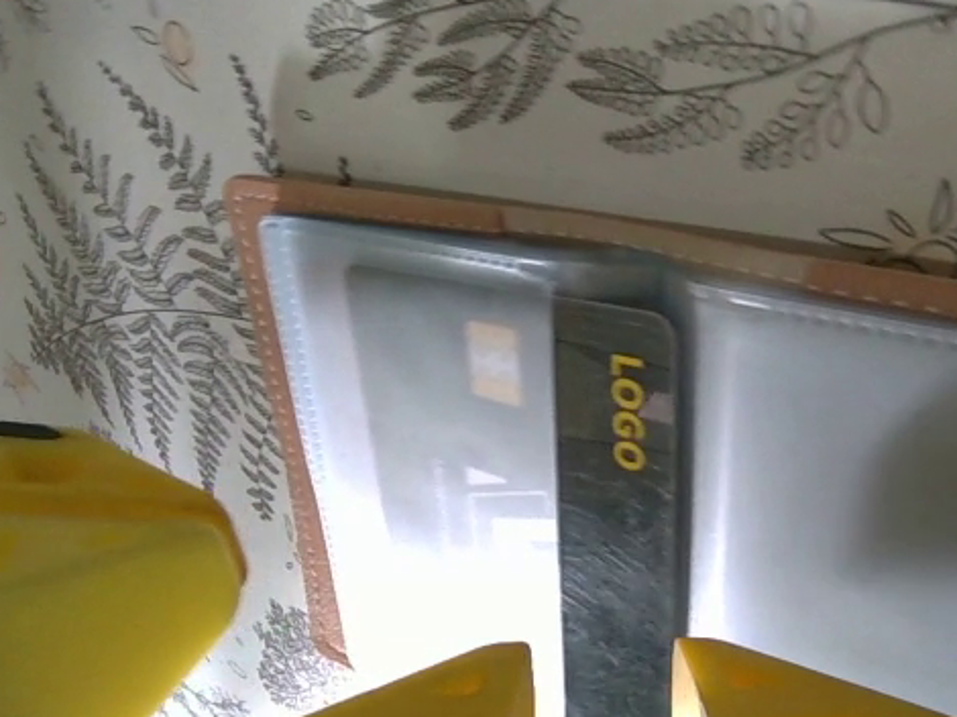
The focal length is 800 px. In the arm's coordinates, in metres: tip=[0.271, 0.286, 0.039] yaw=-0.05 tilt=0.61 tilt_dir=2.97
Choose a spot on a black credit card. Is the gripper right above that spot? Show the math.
Black credit card: at (615, 563)
Going straight down, the gripper lands at: (677, 602)
Error right in the picture ≈ -0.009 m
Error up in the picture ≈ 0.003 m
Picture right, in the arm's axes = (cos(yaw), sin(yaw)) = (cos(-0.05), sin(-0.05)) = (0.999, -0.050)
Picture up, in the arm's axes = (-sin(yaw), cos(yaw)) = (0.050, 0.999)
Move = error right × picture right + error up × picture up = -0.009 × (0.999, -0.050) + 0.003 × (0.050, 0.999) = (-0.009, 0.003) m
Goal = tip + move = (0.271, 0.286) + (-0.009, 0.003) = (0.262, 0.289) m
Distance to move = √((-0.009)² + 0.003²) = 0.009 m
Lined up (within 0.02 m)? 0.009 < 0.02, so yes
